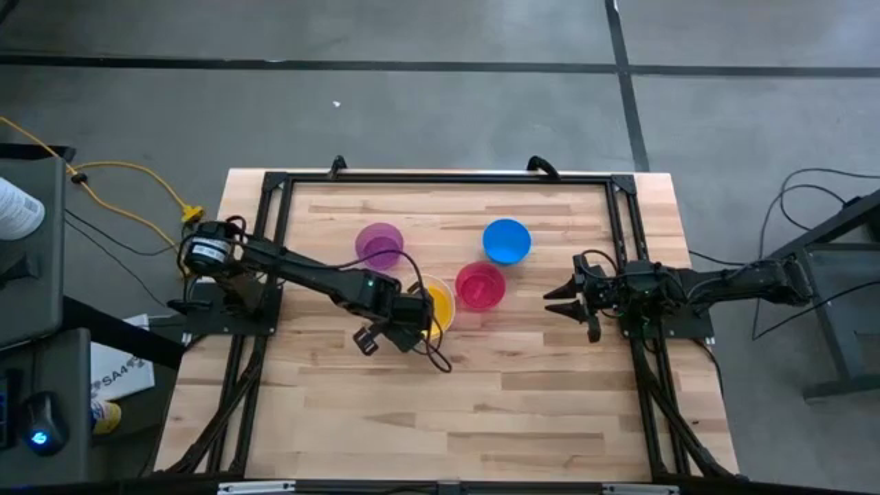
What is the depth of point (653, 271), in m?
0.801
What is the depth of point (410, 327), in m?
0.858
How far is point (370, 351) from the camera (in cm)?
88.8
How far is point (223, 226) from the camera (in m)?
0.693
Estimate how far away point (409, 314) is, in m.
0.776
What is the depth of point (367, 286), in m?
0.743
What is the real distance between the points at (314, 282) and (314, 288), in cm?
2.3
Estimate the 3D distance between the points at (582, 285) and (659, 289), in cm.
14.8
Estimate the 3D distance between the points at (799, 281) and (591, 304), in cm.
40.3
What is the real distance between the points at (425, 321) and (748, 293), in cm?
65.6
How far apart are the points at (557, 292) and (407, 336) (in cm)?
32.8
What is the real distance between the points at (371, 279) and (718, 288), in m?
0.658
